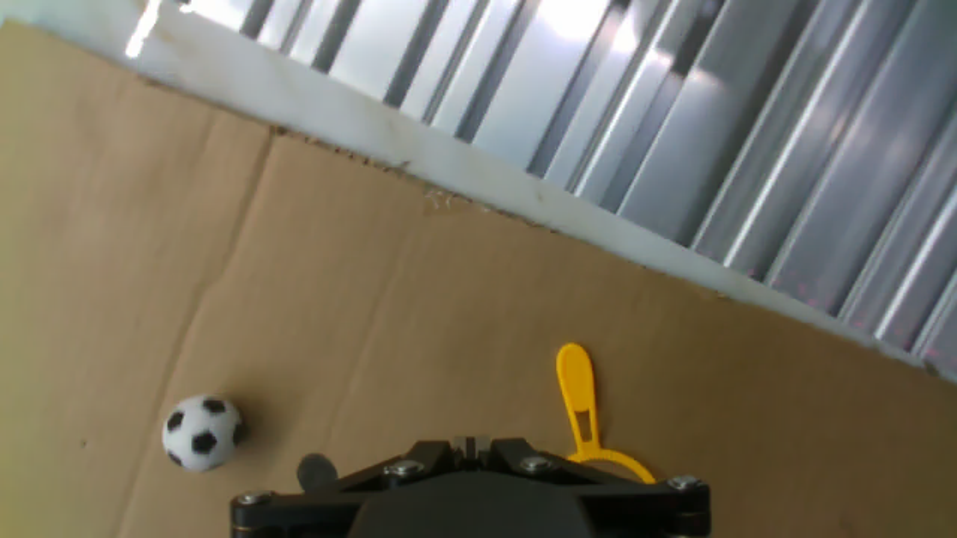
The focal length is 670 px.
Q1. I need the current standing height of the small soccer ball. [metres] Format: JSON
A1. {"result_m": 0.027}

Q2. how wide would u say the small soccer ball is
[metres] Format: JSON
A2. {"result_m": 0.034}

